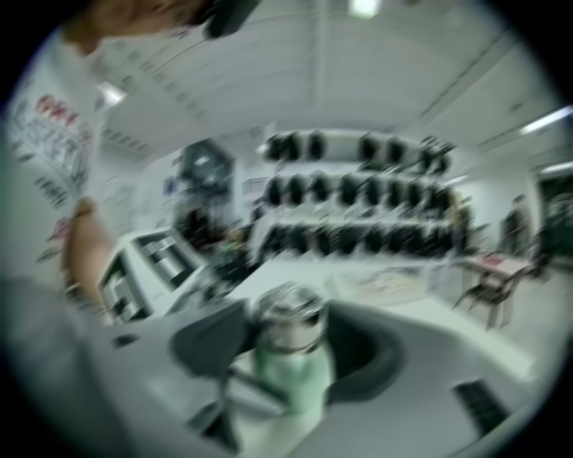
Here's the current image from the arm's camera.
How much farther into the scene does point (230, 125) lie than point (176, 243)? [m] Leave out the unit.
1.63

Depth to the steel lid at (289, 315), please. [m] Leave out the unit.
0.09

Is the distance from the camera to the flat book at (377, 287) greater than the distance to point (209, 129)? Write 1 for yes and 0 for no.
0

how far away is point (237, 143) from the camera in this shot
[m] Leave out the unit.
5.17

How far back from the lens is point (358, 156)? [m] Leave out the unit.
1.40

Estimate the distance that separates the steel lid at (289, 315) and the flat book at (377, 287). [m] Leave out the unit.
0.33

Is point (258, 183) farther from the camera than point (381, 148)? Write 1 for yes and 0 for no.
1

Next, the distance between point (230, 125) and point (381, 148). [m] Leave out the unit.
2.18

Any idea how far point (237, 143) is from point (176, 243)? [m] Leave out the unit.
6.80

